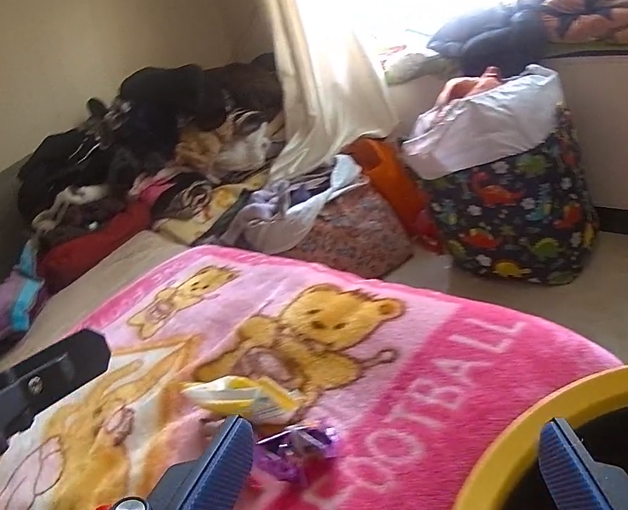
- Guess how far pixel <234, 67> is from the lens. [cm]
- ~202.3 centimetres
- Pixel <371, 117> or pixel <318, 501>, which one's closer?
- pixel <318, 501>
- Give me the depth of pixel <259, 328>. [cm]
- ~49.2 centimetres
- distance camera pixel <125, 135>
[cm]
- ~170.4 centimetres
